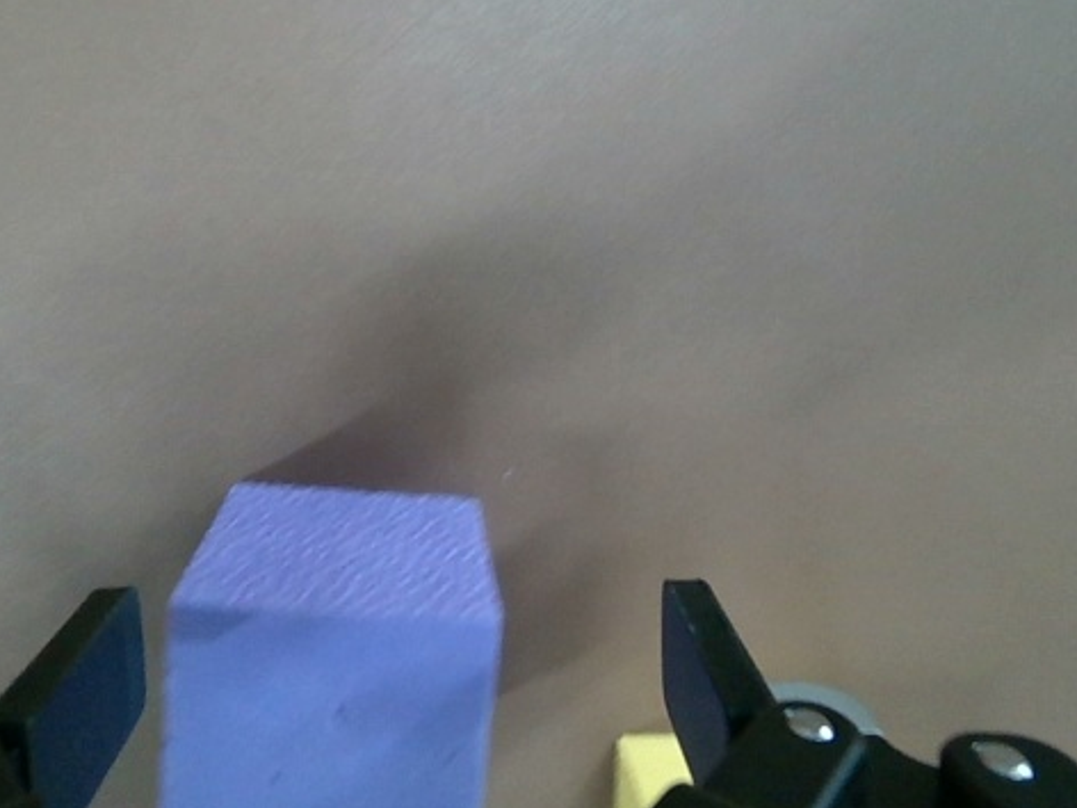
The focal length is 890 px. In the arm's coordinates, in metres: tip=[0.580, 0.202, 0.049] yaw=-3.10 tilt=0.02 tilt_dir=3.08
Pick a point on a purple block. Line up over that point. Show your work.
Purple block: at (336, 615)
Going straight down, the gripper lands at: (405, 578)
Offset right in the picture ~ -0.012 m
Offset up in the picture ~ -0.002 m
Picture right, in the arm's axes = (cos(yaw), sin(yaw)) = (cos(-3.10), sin(-3.10)) = (-0.999, -0.042)
Picture up, in the arm's axes = (-sin(yaw), cos(yaw)) = (0.042, -0.999)
Move = offset right * picture right + offset up * picture up = -0.012 * (-0.999, -0.042) + (-0.002) * (0.042, -0.999) = (0.012, 0.003) m
Goal = tip + move = (0.580, 0.202) + (0.012, 0.003) = (0.592, 0.205) m
Distance to move = sqrt(0.012**2 + 0.003**2) = 0.012 m
Already lined up (within 0.02 m)? 0.012 < 0.02, so yes
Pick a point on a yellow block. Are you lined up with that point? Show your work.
Yellow block: at (651, 765)
Going straight down, the gripper lands at: (405, 578)
Offset right in the picture ~ 0.059 m
Offset up in the picture ~ -0.071 m
Picture right, in the arm's axes = (cos(yaw), sin(yaw)) = (cos(-3.10), sin(-3.10)) = (-0.999, -0.042)
Picture up, in the arm's axes = (-sin(yaw), cos(yaw)) = (0.042, -0.999)
Move = offset right * picture right + offset up * picture up = 0.059 * (-0.999, -0.042) + (-0.071) * (0.042, -0.999) = (-0.062, 0.068) m
Goal = tip + move = (0.580, 0.202) + (-0.062, 0.068) = (0.518, 0.270) m
Distance to move = sqrt((-0.062)**2 + 0.068**2) = 0.092 m
Lined up (within 0.02 m)? 0.092 >= 0.02, so no
